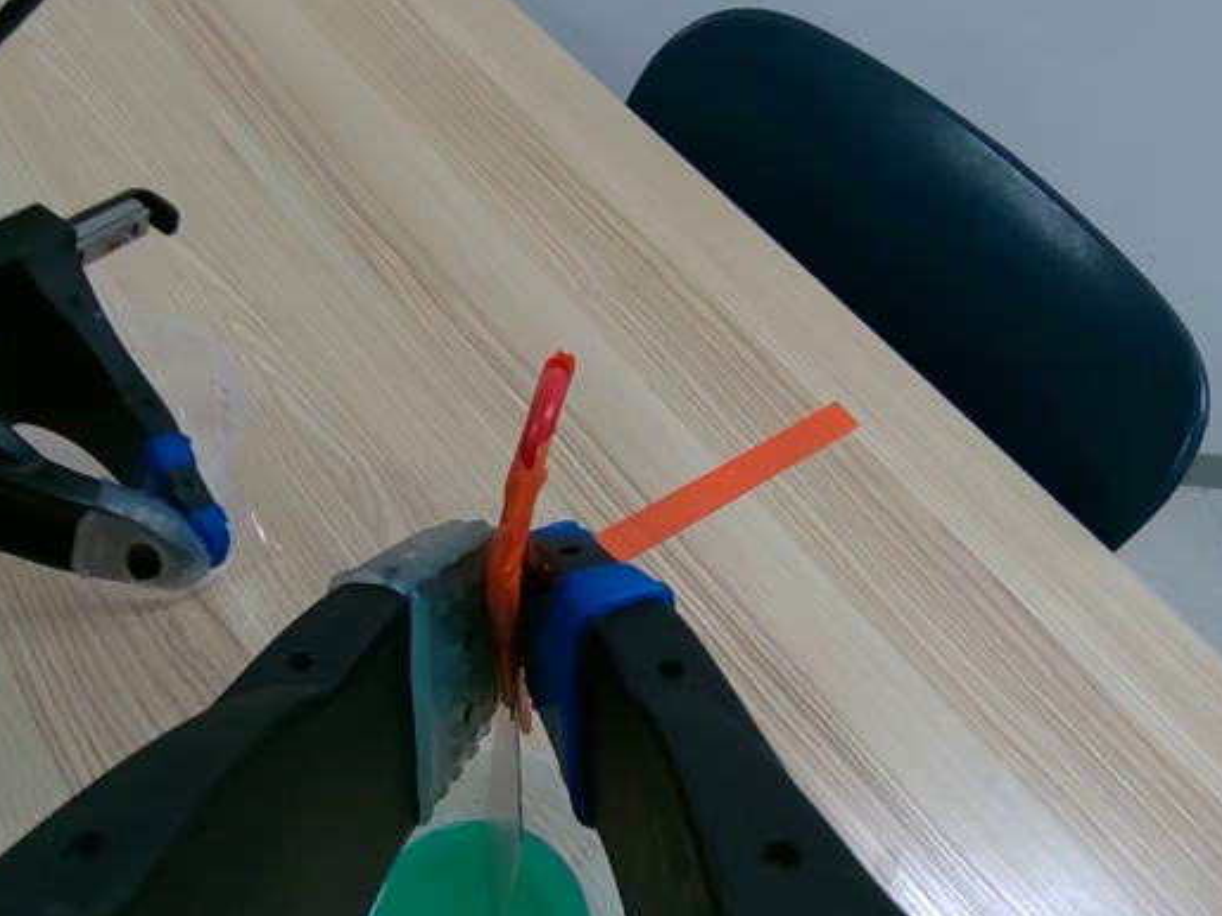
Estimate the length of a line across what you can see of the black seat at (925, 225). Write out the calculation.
True size ≈ 40.9 cm
Edge pixels: (703, 21), (1187, 466)
Size in the image = √((1187 - 703)² + (466 - 21)²) = 657 px
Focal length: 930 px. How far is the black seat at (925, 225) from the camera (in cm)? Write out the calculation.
Distance = focal length × true size / size in the image = 930 × 40.9 / 657 = 57.9 cm
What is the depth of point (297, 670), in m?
0.089
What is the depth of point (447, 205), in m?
0.551
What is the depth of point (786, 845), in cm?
6.6
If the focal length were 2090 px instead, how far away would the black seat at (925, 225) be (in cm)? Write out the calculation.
Distance = focal length × true size / size in the image = 2090 × 40.9 / 657 = 130.1 cm
